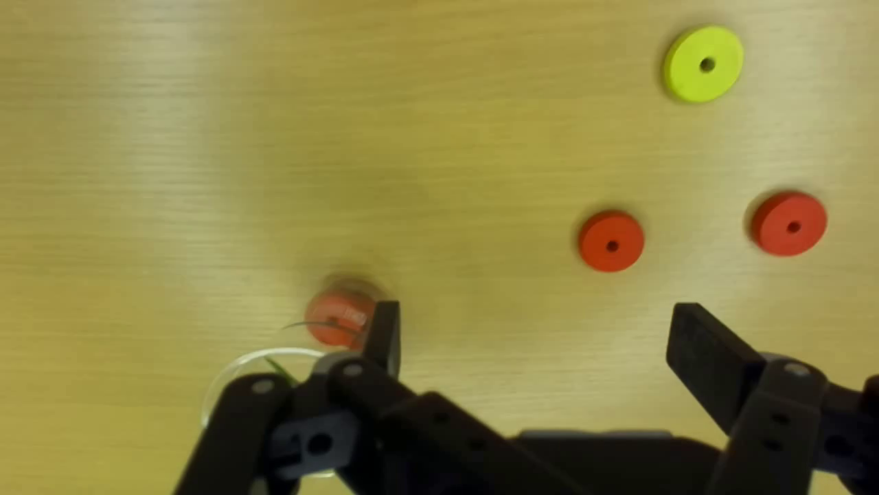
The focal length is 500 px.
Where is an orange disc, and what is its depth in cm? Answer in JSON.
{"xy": [612, 234], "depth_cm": 29.2}
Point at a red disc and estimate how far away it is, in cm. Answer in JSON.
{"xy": [788, 224], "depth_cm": 28.4}
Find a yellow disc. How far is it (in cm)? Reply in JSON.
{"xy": [706, 53], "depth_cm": 25.1}
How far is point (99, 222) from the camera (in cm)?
31.5
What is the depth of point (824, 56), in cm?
25.7
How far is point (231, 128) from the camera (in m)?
0.288
